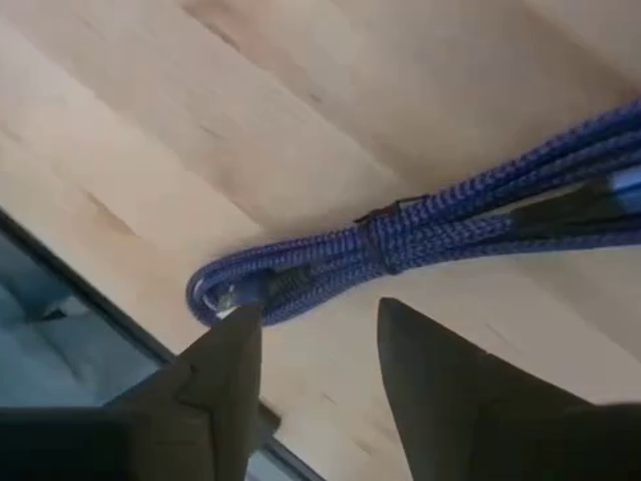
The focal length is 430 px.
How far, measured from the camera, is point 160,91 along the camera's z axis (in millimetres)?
136

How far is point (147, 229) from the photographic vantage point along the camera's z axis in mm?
172

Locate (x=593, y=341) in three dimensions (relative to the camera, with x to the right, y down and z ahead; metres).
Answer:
(0.073, 0.027, 0.123)

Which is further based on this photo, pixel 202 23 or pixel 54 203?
pixel 54 203

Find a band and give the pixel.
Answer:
[370,241]

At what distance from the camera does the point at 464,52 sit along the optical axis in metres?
0.100

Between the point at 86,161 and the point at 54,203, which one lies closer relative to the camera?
the point at 86,161

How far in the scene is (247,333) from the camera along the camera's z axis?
81 mm

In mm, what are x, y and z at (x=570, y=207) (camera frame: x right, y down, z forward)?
(56, -7, 103)

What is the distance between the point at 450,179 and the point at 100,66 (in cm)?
11.9

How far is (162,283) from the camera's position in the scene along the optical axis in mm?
186

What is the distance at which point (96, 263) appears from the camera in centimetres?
19.9

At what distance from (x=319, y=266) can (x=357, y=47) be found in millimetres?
63

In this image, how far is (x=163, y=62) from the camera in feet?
0.429

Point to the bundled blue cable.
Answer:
(433,234)

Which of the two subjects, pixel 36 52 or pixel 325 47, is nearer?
pixel 325 47

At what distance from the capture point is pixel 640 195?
3.78 inches

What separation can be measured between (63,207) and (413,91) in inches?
6.43

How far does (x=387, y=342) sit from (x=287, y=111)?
0.227ft
